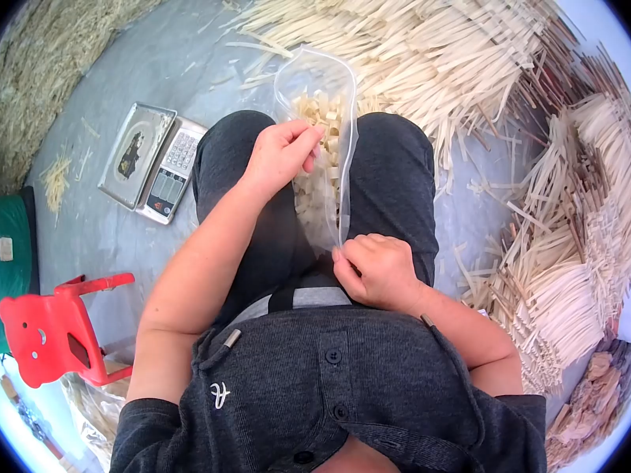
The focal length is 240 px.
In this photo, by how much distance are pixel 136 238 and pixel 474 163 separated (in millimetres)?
1257

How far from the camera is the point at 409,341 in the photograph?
0.178 metres

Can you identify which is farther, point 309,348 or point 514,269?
point 514,269

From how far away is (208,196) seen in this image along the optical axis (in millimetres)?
324

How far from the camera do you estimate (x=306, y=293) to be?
1.011 feet

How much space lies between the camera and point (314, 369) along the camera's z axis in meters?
0.164

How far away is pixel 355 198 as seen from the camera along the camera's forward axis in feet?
1.161

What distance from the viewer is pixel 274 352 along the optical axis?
170mm

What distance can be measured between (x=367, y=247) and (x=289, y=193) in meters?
0.163

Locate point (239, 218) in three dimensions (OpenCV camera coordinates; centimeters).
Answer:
(-8.4, -1.9, 25.9)

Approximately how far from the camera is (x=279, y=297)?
30.2cm

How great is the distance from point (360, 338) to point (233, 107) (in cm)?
80.3

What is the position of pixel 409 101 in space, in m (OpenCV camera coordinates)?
(0.310, -0.441, 0.662)

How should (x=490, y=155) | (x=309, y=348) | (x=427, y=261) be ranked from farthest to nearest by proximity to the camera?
(x=490, y=155) → (x=427, y=261) → (x=309, y=348)

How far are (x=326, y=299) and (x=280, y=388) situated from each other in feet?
0.521

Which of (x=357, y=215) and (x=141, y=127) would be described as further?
(x=141, y=127)

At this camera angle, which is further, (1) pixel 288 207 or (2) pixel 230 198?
(1) pixel 288 207

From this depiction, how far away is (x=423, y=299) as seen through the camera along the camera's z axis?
0.905 ft

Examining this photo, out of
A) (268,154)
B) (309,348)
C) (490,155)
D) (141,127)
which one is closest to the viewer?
(309,348)

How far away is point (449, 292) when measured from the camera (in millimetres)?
750

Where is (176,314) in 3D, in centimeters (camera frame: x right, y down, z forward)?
(-15.4, 8.7, 22.7)

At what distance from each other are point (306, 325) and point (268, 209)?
212 mm

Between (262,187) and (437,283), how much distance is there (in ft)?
2.377
